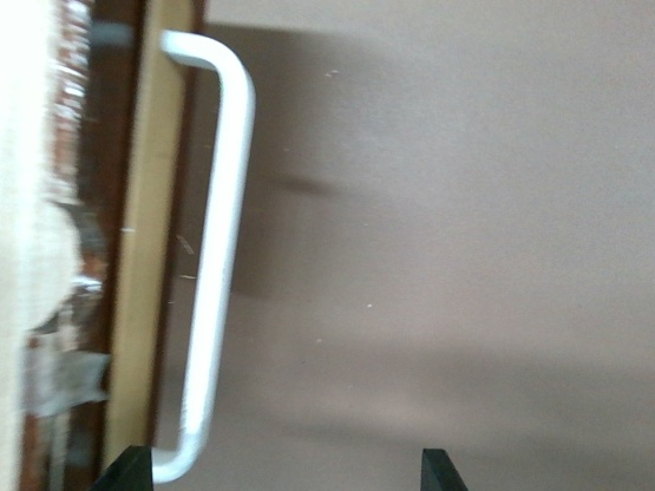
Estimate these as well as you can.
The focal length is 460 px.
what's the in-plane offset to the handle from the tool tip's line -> 3 centimetres to the left, then 14 centimetres up
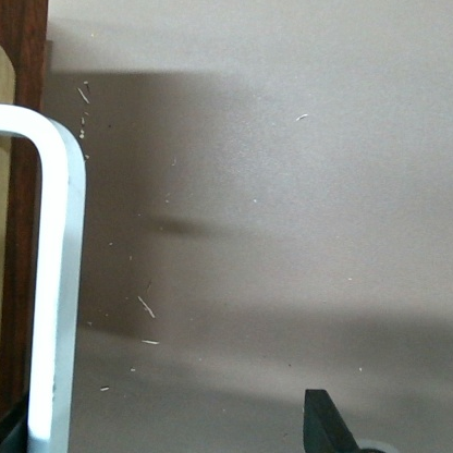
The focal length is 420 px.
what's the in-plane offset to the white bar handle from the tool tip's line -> 3 centimetres to the left, then 8 centimetres up
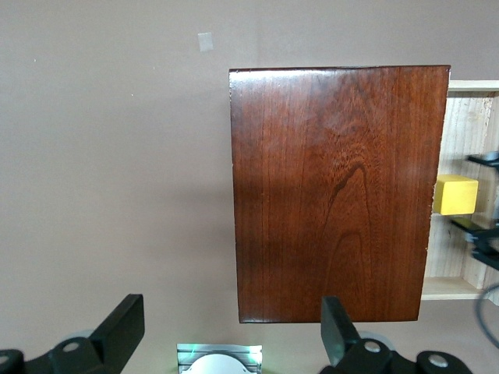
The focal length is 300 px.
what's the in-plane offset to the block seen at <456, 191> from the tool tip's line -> 30 centimetres to the right, then 4 centimetres up
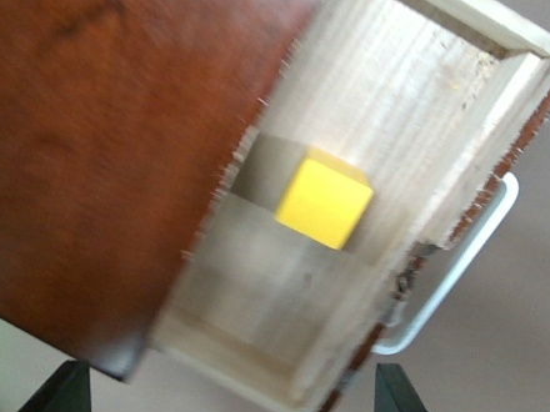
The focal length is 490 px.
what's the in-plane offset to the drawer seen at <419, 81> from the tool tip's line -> 12 centimetres to the right, then 13 centimetres up
